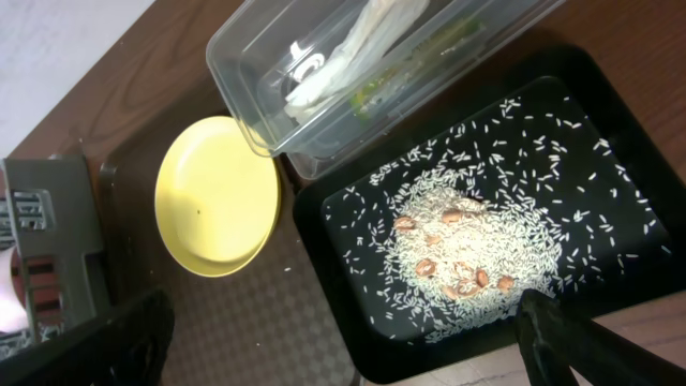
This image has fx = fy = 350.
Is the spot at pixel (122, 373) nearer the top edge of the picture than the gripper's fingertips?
No.
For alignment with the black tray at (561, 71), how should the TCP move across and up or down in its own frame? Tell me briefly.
Move the gripper 6.9 inches right and 1.7 inches up.
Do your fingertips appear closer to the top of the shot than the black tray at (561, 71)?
No.
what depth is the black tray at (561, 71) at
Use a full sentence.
The black tray at (561, 71) lies at roughly 10.8 inches from the camera.
